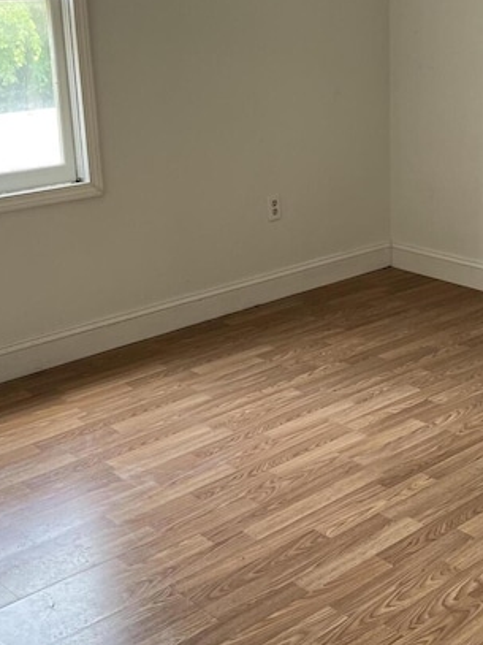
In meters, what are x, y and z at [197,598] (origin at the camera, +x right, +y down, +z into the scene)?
(-0.10, 0.66, 2.50)

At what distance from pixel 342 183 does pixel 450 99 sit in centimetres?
64

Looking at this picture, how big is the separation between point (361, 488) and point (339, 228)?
206 centimetres

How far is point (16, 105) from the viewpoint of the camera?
12.0ft

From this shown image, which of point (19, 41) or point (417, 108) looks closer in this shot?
point (19, 41)

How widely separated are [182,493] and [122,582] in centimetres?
44

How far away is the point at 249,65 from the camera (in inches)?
166

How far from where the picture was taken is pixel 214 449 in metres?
3.24

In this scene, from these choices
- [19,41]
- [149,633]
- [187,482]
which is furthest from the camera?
[19,41]

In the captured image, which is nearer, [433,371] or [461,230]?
[433,371]

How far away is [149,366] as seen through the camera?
154 inches

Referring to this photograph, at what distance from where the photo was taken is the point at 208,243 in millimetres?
4293

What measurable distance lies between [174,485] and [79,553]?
40cm

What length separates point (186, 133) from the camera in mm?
4100

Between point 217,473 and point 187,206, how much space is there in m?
1.45

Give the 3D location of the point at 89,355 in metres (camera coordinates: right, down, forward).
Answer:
(-0.59, 0.12, 4.04)

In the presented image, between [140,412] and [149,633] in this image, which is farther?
[140,412]

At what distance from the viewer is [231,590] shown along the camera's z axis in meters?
2.52

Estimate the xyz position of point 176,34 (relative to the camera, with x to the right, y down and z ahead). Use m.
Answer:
(-0.26, -1.14, 3.95)

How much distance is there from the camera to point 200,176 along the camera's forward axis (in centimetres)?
419

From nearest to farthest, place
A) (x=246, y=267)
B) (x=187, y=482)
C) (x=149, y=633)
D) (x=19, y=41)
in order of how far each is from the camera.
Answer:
(x=149, y=633) → (x=187, y=482) → (x=19, y=41) → (x=246, y=267)

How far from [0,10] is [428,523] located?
2.27m

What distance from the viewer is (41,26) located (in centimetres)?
365
